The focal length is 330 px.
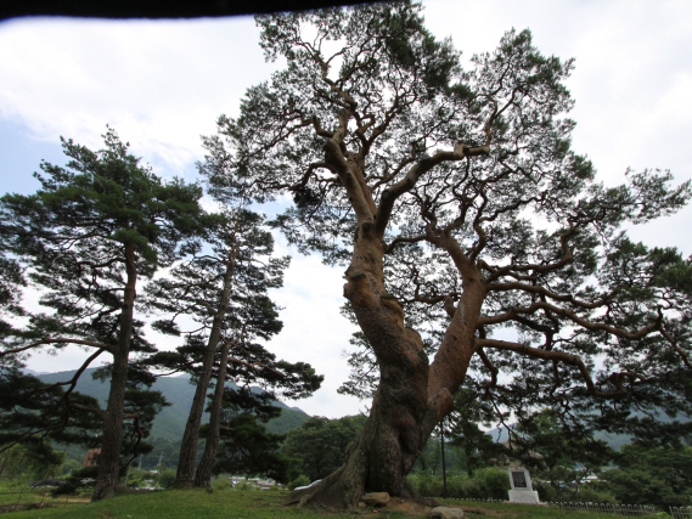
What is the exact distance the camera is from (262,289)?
41.5 feet

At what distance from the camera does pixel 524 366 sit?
8720 millimetres

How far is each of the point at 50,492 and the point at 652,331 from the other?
1594cm

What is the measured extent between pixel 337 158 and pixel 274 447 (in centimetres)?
946

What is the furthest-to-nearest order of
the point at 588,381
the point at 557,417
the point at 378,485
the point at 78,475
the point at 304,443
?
the point at 304,443 → the point at 78,475 → the point at 557,417 → the point at 588,381 → the point at 378,485

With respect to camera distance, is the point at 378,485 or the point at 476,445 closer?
the point at 378,485

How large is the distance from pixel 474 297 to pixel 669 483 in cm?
2359

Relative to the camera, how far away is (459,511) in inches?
153

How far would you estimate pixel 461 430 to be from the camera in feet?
28.4

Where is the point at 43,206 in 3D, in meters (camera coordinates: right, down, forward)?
(-6.90, -1.23, 7.68)

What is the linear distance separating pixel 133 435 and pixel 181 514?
331 inches

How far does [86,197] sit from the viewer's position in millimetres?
7759

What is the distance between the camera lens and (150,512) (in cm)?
454

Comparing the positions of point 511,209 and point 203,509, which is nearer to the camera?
point 203,509

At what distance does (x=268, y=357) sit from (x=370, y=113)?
891 cm

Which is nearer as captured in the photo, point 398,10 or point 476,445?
point 398,10

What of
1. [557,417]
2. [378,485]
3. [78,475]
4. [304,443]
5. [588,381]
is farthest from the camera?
[304,443]

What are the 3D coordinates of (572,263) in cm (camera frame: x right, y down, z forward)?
(548, 9, 775)

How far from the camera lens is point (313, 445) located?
27.4m

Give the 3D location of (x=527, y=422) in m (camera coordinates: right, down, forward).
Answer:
(4.45, 3.99, 7.88)

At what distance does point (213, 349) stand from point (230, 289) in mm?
2079

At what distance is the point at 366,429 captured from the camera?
15.9 feet

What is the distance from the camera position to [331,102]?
8.04 metres
